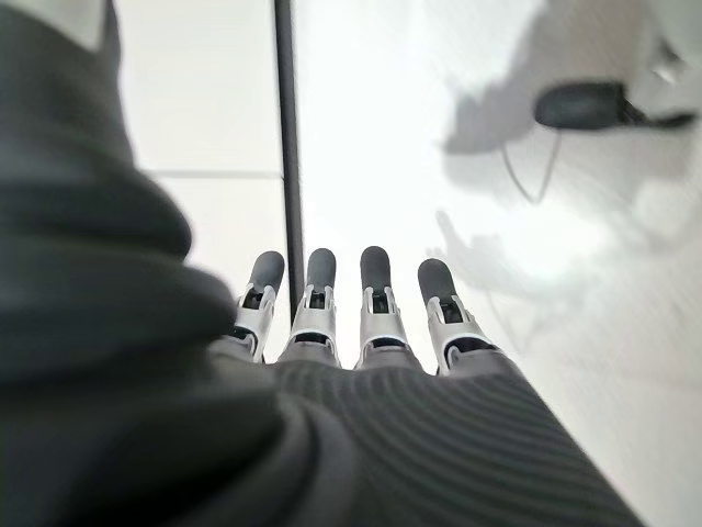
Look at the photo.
* **depth to point (124,70) (inches):** 14.3
* **farther of point (602,323) and point (301,251):** point (301,251)
* **point (646,473) camera depth (inches):** 19.0
